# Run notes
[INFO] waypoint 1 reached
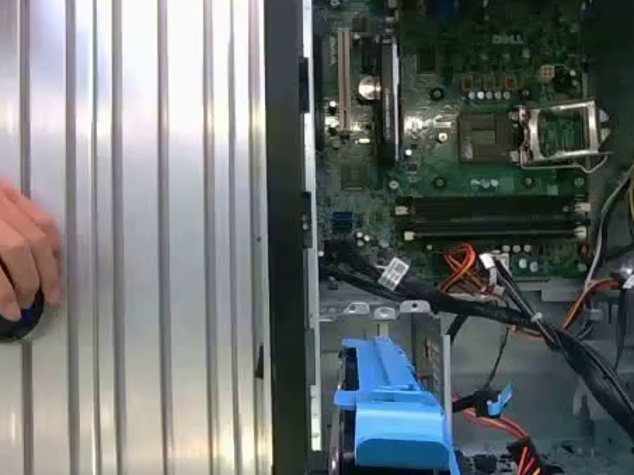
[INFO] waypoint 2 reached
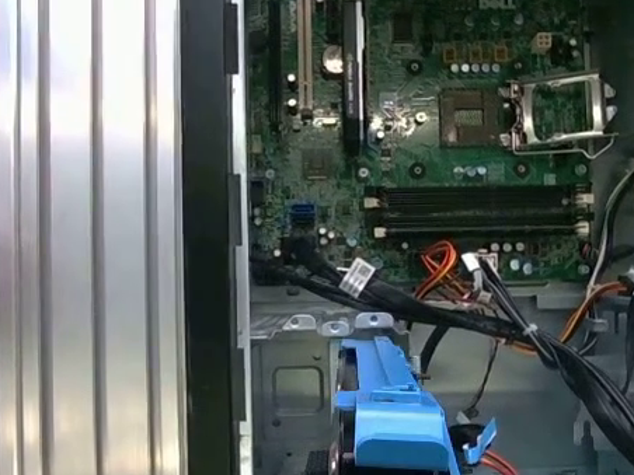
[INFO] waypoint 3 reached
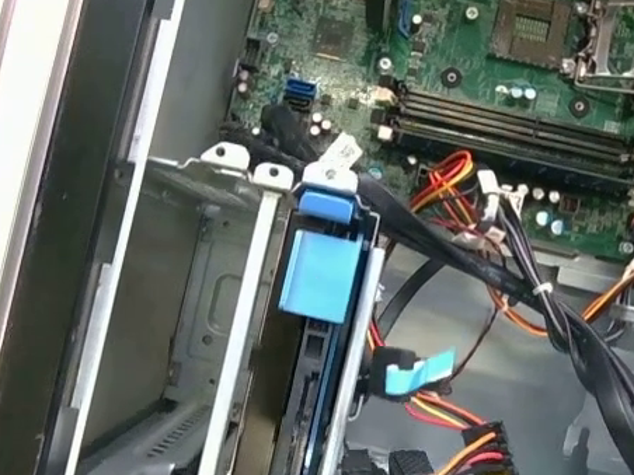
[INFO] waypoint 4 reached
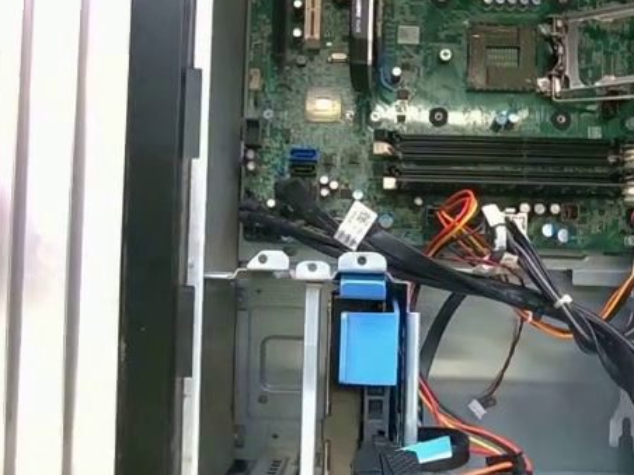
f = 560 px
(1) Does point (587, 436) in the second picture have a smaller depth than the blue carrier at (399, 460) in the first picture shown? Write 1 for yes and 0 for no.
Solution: 0
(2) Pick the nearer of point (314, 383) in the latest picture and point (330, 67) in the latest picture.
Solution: Point (314, 383) in the latest picture.
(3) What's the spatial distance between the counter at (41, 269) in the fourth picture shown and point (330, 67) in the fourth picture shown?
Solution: 23.2 centimeters.
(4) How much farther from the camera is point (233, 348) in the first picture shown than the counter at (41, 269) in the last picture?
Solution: 10.4 centimeters.
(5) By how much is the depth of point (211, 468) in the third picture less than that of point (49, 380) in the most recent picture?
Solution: 19.6 centimeters.
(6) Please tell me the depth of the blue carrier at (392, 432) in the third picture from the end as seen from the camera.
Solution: 10.7 centimeters.
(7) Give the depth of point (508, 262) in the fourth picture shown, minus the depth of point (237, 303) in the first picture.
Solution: -19.9 centimeters.
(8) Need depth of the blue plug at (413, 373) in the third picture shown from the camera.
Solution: 14.4 centimeters.
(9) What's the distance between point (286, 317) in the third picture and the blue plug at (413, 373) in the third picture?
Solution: 5.2 centimeters.
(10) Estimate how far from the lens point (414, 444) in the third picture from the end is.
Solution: 10.5 centimeters.
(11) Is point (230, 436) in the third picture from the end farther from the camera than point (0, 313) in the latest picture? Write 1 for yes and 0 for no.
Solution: 0
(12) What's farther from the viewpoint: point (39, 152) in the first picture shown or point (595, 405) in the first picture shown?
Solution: Point (39, 152) in the first picture shown.
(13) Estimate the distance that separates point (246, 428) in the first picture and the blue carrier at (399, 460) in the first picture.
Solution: 39.9 centimeters.
